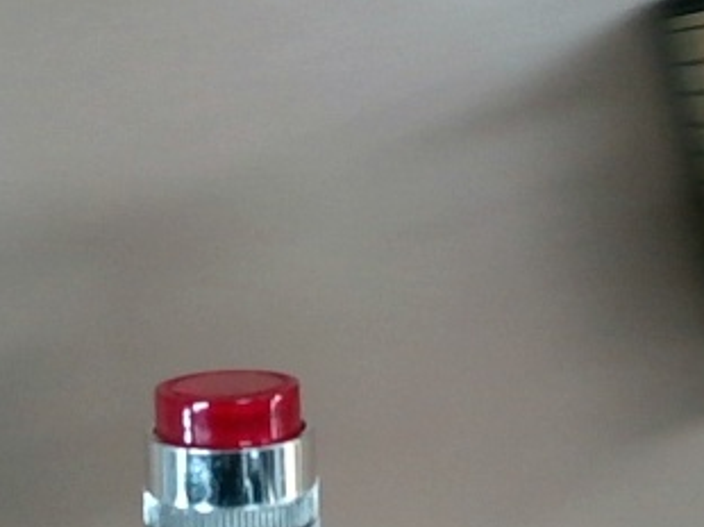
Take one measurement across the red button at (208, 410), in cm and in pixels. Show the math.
Physical size ~ 2.5 cm
Edges: (157, 410), (298, 410)
Apparent size = 298 - 157 = 141 px
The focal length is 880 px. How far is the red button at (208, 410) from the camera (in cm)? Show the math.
Distance = focal length * physical size / apparent size = 880 * 2.5 / 141 = 15.6 cm
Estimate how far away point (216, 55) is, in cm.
34.2
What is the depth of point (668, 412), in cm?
39.0
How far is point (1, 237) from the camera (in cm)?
34.8
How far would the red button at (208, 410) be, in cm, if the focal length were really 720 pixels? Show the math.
Distance = focal length * physical size / apparent size = 720 * 2.5 / 141 = 12.8 cm
